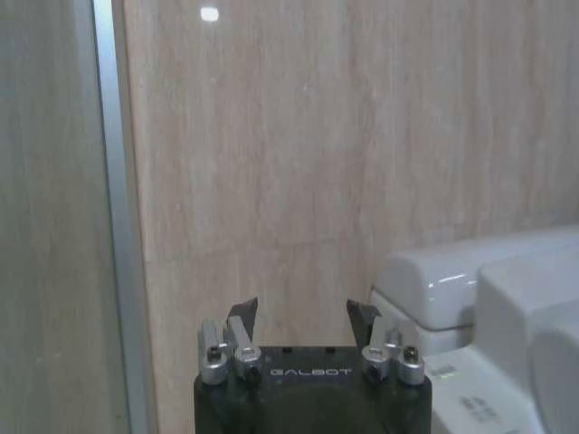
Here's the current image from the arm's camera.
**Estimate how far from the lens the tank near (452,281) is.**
37.1 centimeters

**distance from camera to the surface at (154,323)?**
43.3 centimeters

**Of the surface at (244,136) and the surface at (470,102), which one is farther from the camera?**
The surface at (470,102)

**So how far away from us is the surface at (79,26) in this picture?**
36.9 centimeters

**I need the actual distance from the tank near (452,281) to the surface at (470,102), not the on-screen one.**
31.4 centimeters

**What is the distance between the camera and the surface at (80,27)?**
37.0 centimeters

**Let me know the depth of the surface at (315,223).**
48.4 centimeters

